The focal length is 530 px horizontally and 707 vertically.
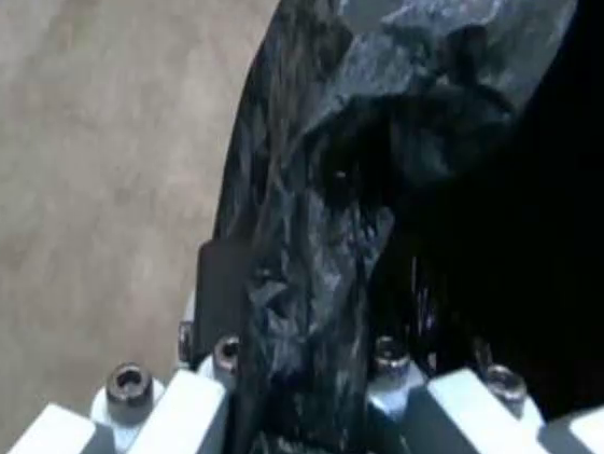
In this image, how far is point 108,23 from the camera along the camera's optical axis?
734mm

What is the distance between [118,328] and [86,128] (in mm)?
214

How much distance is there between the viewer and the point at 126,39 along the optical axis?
737 millimetres

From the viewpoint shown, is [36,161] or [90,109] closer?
[36,161]

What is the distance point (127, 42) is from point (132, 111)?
0.348ft

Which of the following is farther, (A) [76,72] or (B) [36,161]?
(A) [76,72]

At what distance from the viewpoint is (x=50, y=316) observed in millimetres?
499

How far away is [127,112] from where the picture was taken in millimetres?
670

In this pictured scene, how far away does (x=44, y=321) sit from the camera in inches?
19.46

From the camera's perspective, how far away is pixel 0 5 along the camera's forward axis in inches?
26.03

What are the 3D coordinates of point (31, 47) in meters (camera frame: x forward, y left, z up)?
(0.651, 0.353, 0.176)

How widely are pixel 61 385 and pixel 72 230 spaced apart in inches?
5.48

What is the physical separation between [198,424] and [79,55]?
2.265 ft

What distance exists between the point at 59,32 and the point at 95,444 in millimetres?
713

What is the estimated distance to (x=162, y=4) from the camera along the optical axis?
2.654 feet

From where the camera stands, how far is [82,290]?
527 mm

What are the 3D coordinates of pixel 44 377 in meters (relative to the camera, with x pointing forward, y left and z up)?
(0.469, 0.241, -0.107)

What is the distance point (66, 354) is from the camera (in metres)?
0.489

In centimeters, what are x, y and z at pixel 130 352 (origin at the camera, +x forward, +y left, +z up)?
(52.1, 17.4, -9.6)

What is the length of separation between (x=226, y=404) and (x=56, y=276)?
19.49 inches
